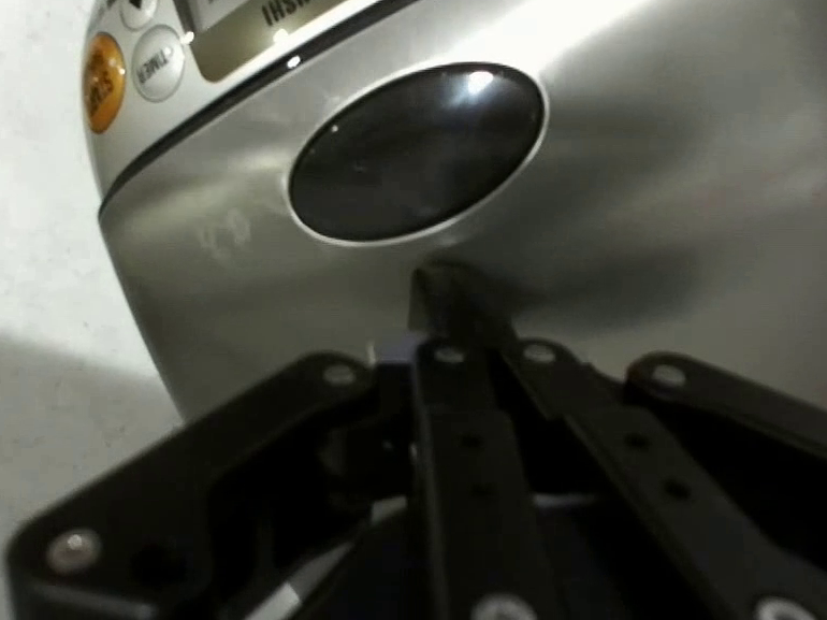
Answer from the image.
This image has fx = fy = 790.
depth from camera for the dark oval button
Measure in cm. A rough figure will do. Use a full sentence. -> In camera coordinates, the dark oval button has a depth of 17 cm.
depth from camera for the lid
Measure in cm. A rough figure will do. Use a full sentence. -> In camera coordinates, the lid has a depth of 16 cm.
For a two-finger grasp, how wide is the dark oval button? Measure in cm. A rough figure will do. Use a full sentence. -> The physical width of the dark oval button comes out to 3 cm.
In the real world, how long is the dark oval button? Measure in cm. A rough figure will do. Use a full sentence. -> In the real world, the longest dimension of the dark oval button is about 6 cm.
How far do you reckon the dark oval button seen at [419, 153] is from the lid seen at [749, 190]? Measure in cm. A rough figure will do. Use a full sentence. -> A straight line from the dark oval button to the lid would be 7 cm long.
